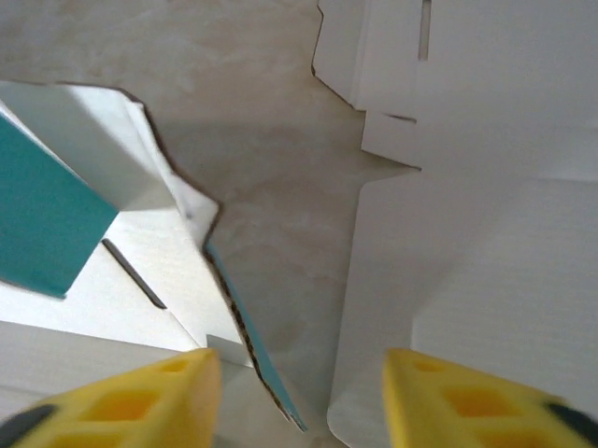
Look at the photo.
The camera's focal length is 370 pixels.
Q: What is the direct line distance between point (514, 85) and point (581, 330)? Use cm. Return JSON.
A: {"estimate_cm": 12.4}
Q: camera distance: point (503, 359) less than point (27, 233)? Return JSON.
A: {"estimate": false}
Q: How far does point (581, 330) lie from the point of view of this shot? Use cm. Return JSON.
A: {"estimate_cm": 14.1}
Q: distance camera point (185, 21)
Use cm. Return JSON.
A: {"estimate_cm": 24.8}
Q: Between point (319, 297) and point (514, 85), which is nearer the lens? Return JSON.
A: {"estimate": "point (319, 297)"}
